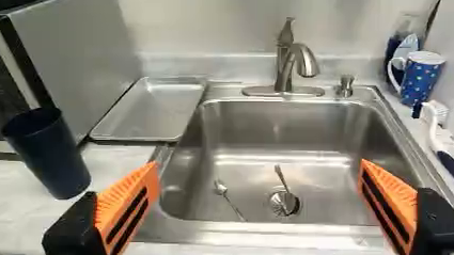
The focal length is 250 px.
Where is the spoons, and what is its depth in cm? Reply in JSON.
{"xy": [281, 177], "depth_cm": 75.4}
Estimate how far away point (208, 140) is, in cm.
75.6
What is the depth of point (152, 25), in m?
0.777
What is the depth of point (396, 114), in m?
0.666
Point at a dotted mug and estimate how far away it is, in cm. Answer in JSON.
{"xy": [420, 77], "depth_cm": 64.0}
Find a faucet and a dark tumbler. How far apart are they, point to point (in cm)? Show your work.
Faucet: pixel (286, 67), depth ≈ 68.8 cm
Dark tumbler: pixel (49, 155), depth ≈ 41.1 cm
Difference across the image ≈ 46.2 cm
Depth difference = 68.8 − 41.1 = 27.7 cm
Straight-line distance = √(difference across the image² + depth difference²) = √(46.2² + 27.7²) = 53.9 cm
